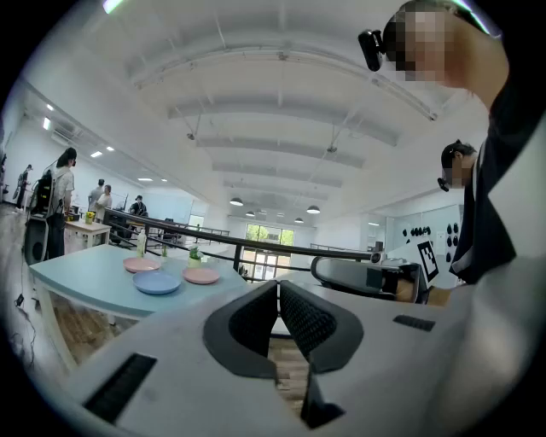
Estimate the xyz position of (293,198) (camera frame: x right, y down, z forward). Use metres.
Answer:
(0.880, -0.999, 6.643)

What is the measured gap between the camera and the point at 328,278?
122 mm

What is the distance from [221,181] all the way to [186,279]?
5980 millimetres

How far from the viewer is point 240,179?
5.47 m

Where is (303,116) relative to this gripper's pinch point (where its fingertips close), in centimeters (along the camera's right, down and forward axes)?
(55.3, -215.2, 213.2)

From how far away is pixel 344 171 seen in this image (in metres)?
4.18

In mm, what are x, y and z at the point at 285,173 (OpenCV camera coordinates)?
(365, -1752, 4976)

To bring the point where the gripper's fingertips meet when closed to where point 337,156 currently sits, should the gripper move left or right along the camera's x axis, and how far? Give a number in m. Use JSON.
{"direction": "right", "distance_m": 1.872}

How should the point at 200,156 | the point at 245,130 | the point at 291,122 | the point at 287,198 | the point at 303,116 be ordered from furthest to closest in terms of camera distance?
the point at 287,198
the point at 200,156
the point at 245,130
the point at 291,122
the point at 303,116

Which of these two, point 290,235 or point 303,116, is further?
point 290,235

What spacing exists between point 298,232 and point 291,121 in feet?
17.58

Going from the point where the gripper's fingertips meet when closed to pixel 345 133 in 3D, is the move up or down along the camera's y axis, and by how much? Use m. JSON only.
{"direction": "up", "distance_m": 2.092}

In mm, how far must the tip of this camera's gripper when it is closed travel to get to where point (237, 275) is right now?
983

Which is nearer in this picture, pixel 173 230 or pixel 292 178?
pixel 173 230

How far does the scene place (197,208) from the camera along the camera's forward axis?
5463 millimetres

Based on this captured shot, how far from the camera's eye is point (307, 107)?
213.2cm

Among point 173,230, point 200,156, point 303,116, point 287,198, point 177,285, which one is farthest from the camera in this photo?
point 287,198

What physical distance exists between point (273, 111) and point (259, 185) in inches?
145.76

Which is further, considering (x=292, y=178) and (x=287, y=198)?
(x=287, y=198)

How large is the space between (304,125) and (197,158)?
373.3cm

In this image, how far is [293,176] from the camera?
4.95 meters

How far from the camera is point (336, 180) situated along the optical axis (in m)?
4.91

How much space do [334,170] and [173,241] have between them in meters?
6.21

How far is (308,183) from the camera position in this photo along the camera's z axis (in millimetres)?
5227

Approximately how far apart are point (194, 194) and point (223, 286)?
493.2 centimetres

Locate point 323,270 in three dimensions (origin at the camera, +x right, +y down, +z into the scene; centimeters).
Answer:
(5.1, 5.7, 12.8)

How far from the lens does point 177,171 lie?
3242mm
